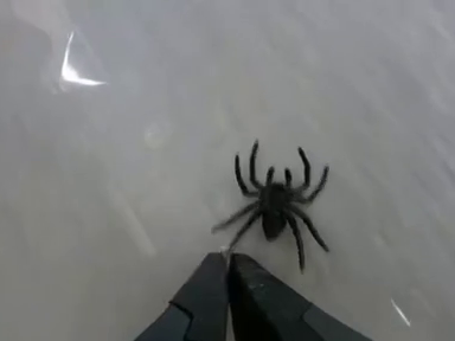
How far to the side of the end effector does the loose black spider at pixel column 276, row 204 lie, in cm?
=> right: 1.1
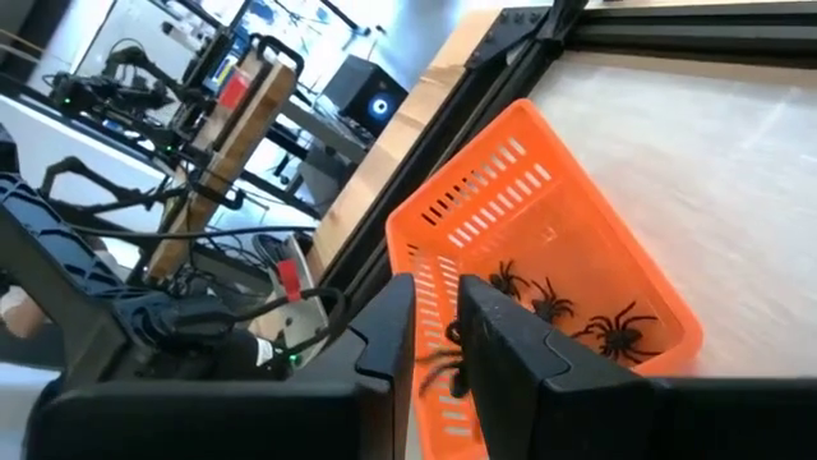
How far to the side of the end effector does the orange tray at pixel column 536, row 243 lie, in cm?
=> right: 6.5
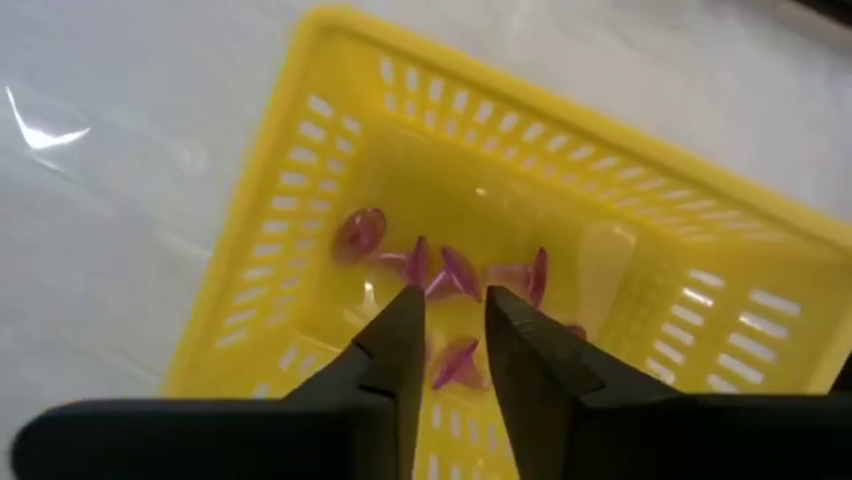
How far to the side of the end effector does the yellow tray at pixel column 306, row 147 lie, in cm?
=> left: 4.2
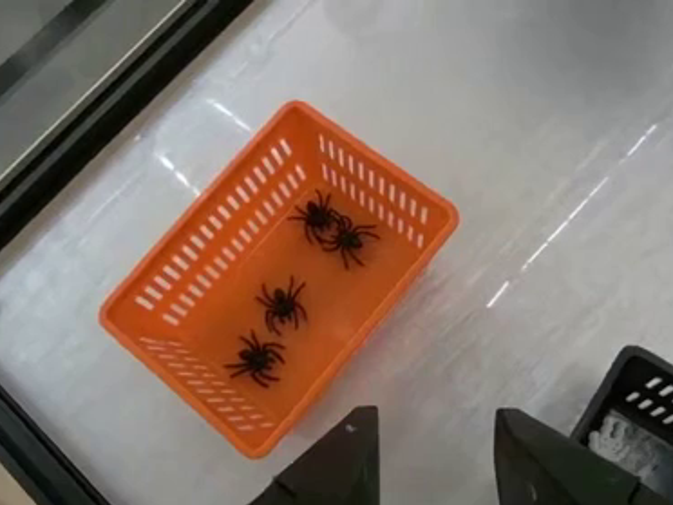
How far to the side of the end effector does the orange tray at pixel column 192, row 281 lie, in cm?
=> left: 11.6
